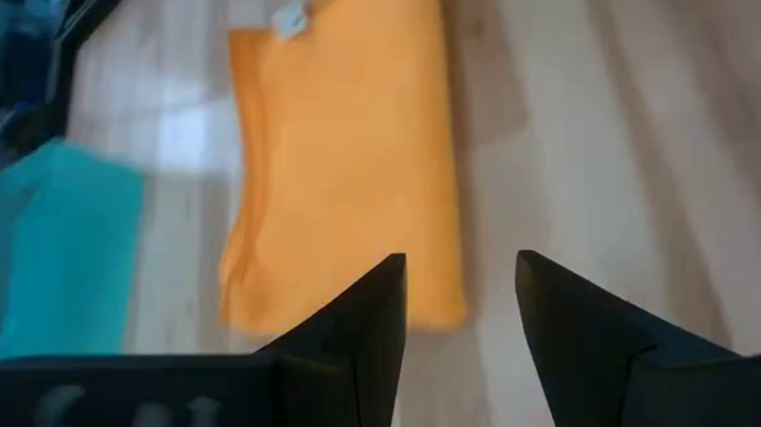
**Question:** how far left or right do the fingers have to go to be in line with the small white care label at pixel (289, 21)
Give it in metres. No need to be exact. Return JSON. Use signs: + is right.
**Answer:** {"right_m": -0.10}

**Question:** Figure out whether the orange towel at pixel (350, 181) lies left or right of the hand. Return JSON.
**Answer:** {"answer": "left"}

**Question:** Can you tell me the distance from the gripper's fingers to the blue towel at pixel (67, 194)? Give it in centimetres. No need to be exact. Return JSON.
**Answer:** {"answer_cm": 39}

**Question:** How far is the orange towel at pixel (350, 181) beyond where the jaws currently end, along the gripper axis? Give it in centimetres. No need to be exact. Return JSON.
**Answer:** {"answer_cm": 12}

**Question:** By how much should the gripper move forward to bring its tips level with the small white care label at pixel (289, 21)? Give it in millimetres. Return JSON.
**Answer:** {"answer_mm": 208}

